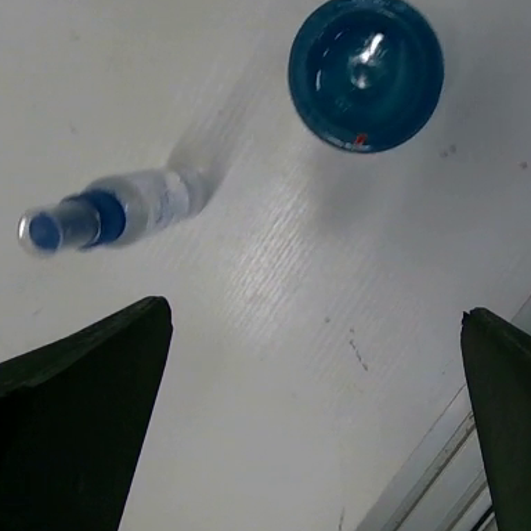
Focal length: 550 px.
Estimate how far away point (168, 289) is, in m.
0.32
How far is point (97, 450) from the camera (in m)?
0.11
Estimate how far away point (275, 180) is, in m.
0.30
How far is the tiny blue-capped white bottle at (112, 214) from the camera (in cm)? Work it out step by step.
True size ≈ 2.8 cm
Edges: (106, 178), (117, 245)
Apparent size = √((117 − 106)² + (245 − 178)²) = 68 px
Depth = focal length × true size / apparent size = 550 × 2.8 / 68 = 22.6 cm
